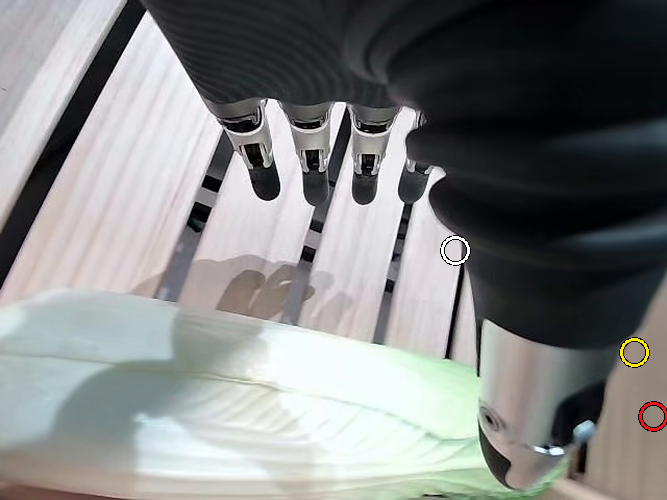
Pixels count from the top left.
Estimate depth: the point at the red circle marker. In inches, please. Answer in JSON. {"result_in": 7.7}
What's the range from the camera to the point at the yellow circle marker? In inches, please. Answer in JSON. {"result_in": 8.5}
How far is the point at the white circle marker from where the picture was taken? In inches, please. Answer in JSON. {"result_in": 10.6}
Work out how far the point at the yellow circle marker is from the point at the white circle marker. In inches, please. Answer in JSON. {"result_in": 5.2}
